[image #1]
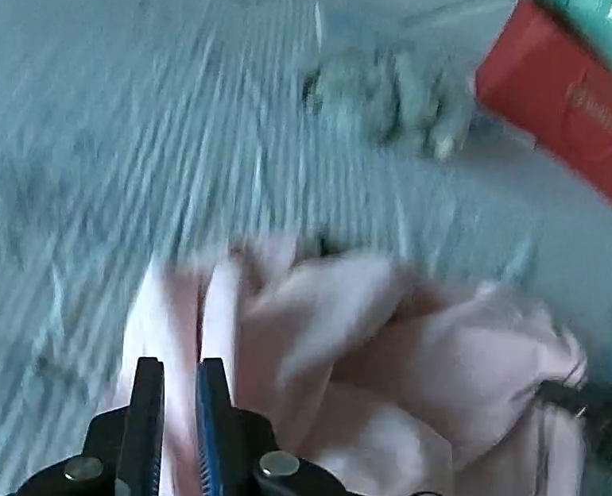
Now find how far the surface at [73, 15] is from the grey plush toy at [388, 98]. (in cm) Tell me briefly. 31.9 centimetres
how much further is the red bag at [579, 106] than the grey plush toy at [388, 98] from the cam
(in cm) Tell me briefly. The red bag at [579, 106] is 11.2 centimetres farther back.
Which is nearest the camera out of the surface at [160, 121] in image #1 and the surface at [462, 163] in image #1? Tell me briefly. The surface at [160, 121] in image #1 is nearer.
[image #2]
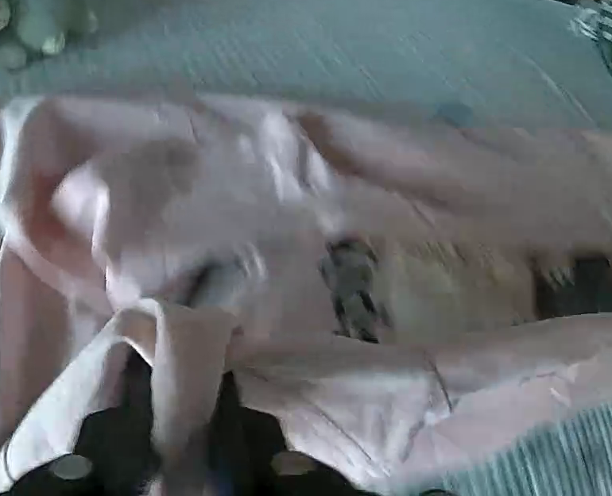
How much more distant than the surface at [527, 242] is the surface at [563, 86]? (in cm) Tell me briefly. About 15.3 centimetres.
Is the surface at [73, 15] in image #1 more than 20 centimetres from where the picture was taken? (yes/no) Yes.
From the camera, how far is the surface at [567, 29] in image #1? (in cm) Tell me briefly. Approximately 45.5 centimetres.
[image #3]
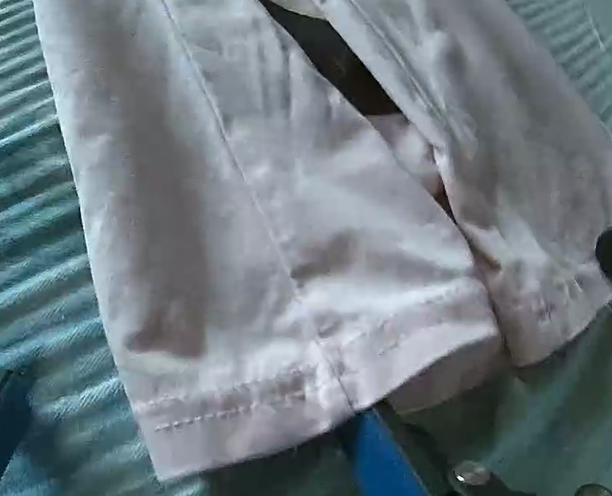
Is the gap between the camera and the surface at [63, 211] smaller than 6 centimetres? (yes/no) No.
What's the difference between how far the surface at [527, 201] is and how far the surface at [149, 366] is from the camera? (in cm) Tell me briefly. The surface at [527, 201] is farther by 5.0 centimetres.
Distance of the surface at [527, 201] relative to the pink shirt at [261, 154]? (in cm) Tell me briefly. I'd say 8.4 centimetres.
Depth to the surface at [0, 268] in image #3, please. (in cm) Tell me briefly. I'd say 10.5 centimetres.
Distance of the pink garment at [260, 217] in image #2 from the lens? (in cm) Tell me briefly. About 24.5 centimetres from the camera.
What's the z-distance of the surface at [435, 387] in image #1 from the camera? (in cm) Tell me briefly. Around 26.2 centimetres.
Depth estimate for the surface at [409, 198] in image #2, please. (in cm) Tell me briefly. Estimated at 27.9 centimetres.
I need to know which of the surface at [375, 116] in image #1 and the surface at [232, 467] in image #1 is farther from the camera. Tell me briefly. The more distant is the surface at [375, 116] in image #1.
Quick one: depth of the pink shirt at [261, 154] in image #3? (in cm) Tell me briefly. Around 11.5 centimetres.
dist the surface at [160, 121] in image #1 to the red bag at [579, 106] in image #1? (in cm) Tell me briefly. Around 49.0 centimetres, point to point.
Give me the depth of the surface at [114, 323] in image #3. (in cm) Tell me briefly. It's 9.1 centimetres away.
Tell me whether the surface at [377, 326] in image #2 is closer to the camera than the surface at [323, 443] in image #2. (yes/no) No.
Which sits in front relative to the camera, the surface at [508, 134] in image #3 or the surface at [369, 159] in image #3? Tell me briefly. The closer one is the surface at [369, 159] in image #3.
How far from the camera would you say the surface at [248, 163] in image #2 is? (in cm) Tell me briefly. Its depth is about 25.4 centimetres.
